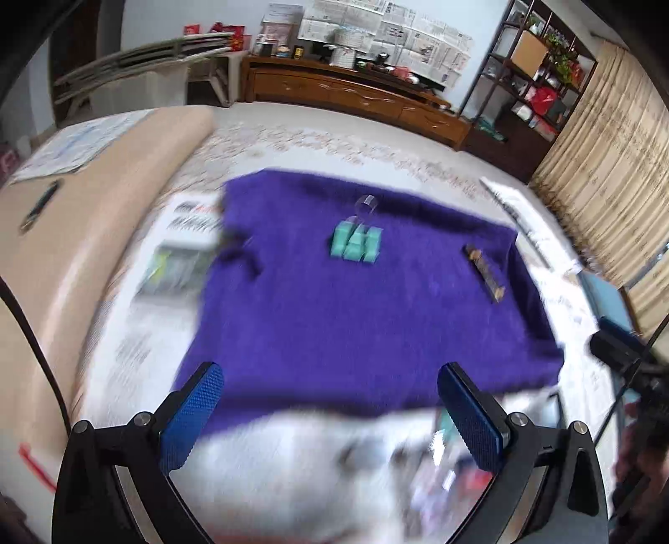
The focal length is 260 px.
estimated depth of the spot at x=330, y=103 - 60 inches
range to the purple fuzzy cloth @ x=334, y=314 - 8 inches
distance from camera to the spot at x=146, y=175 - 8 inches
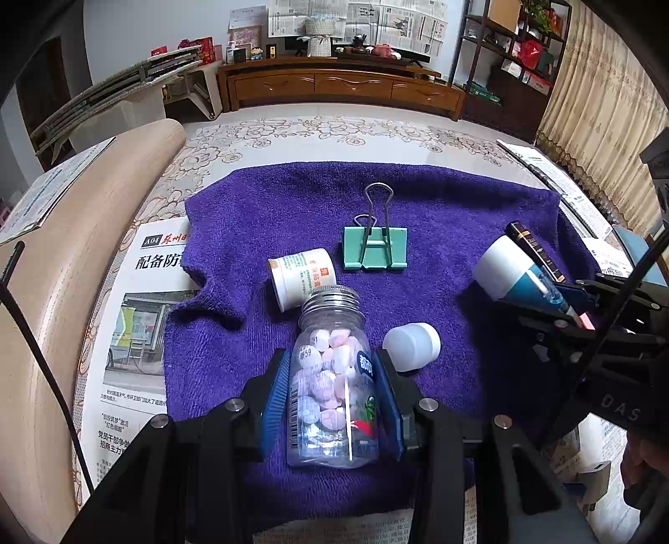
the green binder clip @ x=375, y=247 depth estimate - 6 inches
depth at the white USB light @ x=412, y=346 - 4 inches
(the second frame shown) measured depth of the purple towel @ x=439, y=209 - 8 inches
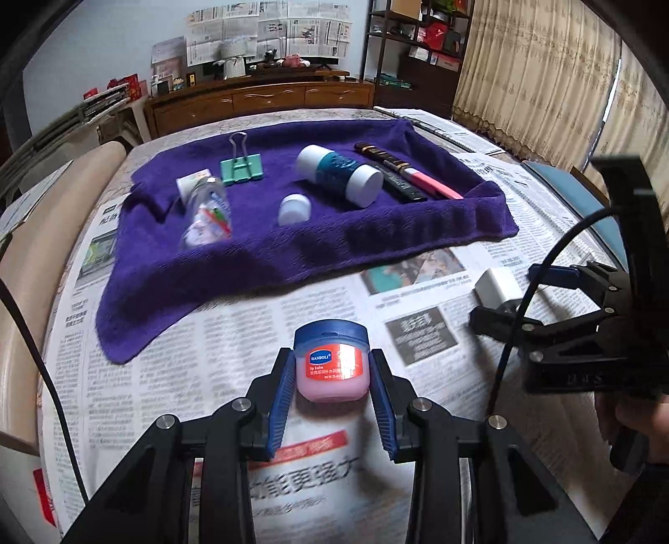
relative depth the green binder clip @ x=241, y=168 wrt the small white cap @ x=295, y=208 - 2 inches
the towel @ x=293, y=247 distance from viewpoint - 6 inches
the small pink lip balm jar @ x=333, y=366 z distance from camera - 4 inches
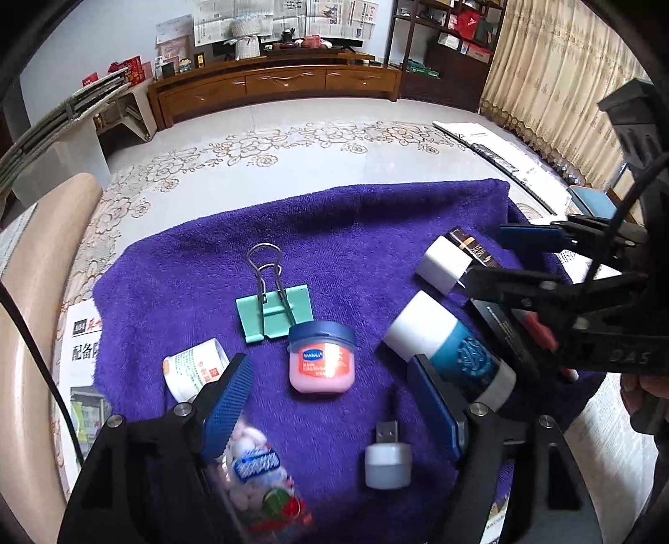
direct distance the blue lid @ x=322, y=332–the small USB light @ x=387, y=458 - 3 inches
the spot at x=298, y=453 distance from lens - 4 inches
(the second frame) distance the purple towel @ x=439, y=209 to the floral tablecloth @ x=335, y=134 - 7 inches
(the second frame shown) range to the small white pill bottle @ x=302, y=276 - 5 inches
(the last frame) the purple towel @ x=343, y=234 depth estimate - 7 inches
